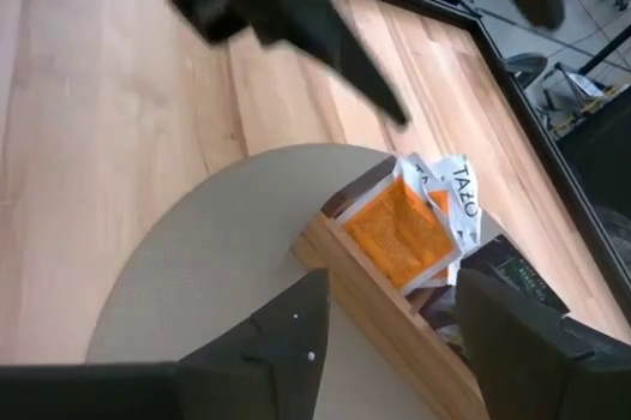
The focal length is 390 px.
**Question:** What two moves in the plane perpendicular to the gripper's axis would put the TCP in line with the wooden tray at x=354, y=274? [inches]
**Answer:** The gripper should go 0.6 in to the left and 2.5 in down.

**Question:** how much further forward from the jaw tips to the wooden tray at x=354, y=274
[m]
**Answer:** Around 0.120 m forward.

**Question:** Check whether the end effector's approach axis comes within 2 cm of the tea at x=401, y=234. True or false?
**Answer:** false

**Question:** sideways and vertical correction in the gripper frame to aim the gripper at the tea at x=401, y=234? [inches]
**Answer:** Aligning the claw with the tea at x=401, y=234 in the gripper's own frame takes 0.5 in to the right and 1.5 in down.

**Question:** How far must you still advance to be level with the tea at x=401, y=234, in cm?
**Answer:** Close to 12.3 cm.

